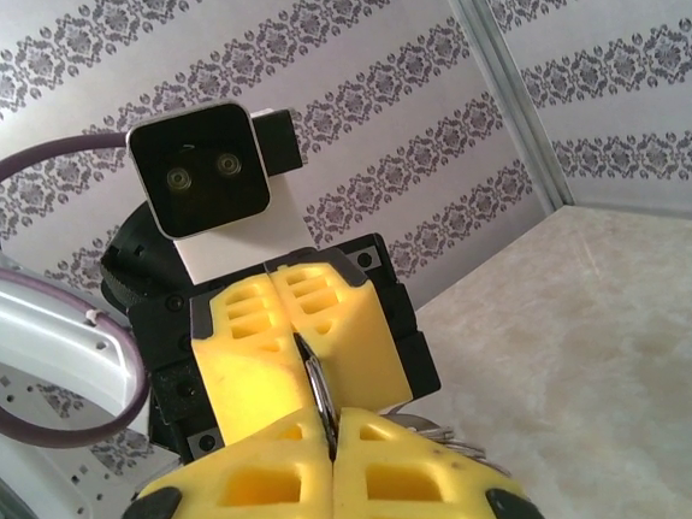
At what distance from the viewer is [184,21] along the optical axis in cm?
66.6

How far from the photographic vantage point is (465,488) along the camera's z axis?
6.4 cm

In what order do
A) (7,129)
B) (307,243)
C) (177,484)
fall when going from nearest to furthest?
1. (177,484)
2. (307,243)
3. (7,129)

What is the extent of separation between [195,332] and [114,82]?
0.66 meters

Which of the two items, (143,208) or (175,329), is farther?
(143,208)

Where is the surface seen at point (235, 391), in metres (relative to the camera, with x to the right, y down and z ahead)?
(-0.026, 0.031, 0.111)

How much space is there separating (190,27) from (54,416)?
1.776 feet

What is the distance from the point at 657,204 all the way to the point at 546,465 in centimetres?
46.4

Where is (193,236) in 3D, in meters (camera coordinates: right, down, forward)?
(-0.055, -0.008, 0.170)

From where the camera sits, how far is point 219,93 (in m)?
0.70

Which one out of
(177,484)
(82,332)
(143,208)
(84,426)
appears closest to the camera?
(177,484)

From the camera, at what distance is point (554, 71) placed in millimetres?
718

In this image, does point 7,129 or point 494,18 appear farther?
point 494,18

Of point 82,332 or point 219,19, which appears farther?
point 219,19

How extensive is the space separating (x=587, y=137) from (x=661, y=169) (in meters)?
0.12

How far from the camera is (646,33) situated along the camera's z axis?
559 mm

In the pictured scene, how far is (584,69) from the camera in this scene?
66.7 centimetres

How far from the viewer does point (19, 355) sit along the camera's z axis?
29.5 centimetres

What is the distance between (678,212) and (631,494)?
46.0 centimetres

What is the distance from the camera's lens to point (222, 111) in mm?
159

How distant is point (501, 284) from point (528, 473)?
13.35 inches

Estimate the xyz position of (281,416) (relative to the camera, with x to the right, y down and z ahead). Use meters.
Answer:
(-0.014, 0.034, 0.103)

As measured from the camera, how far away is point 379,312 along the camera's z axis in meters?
0.12
